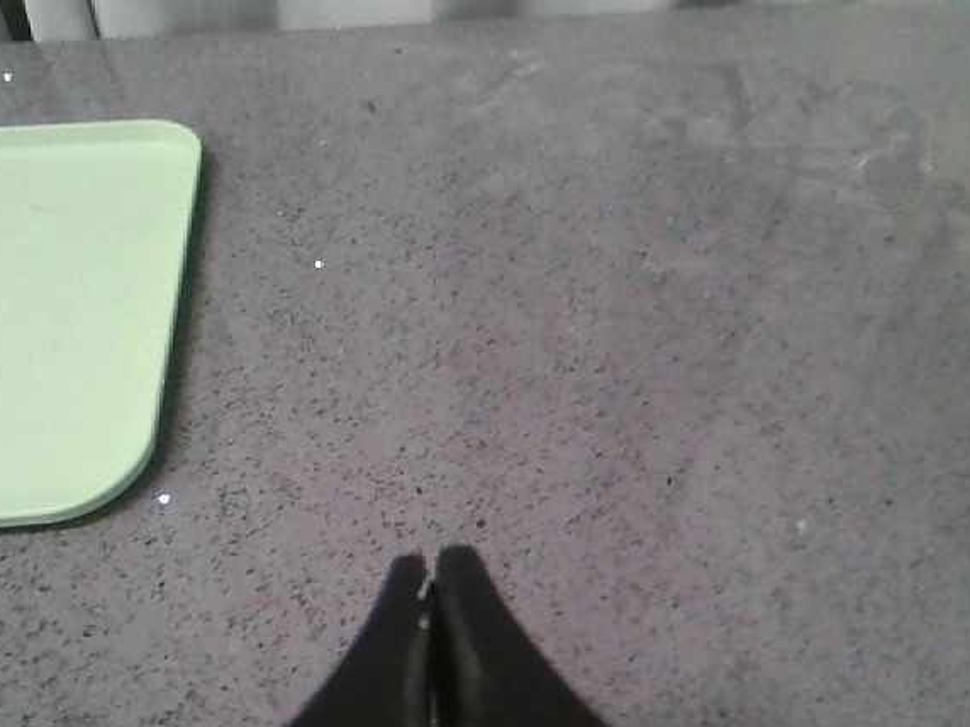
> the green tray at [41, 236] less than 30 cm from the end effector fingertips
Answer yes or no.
No
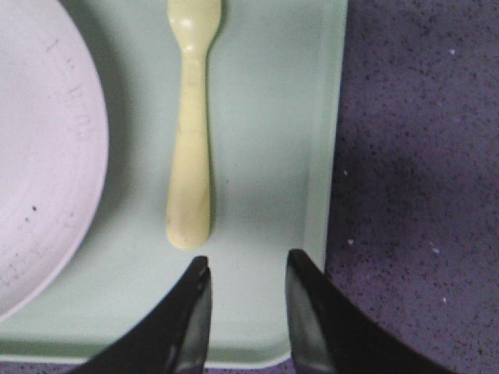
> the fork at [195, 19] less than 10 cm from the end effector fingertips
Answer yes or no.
No
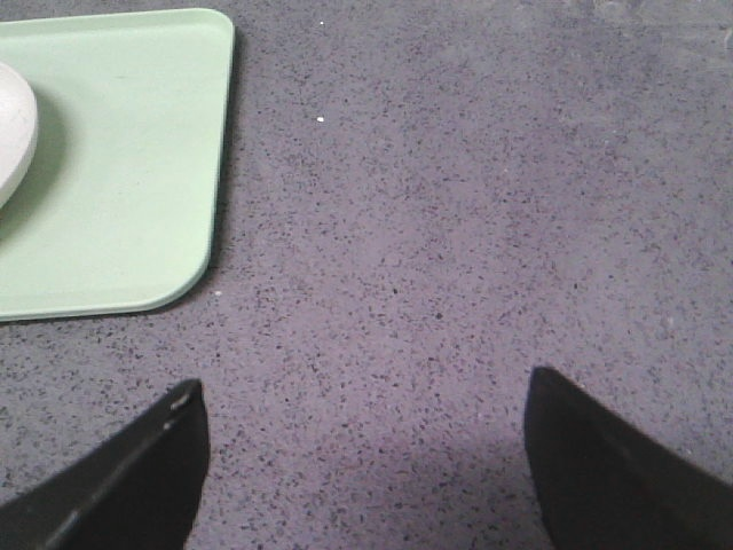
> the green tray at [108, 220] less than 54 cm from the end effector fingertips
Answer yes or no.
Yes
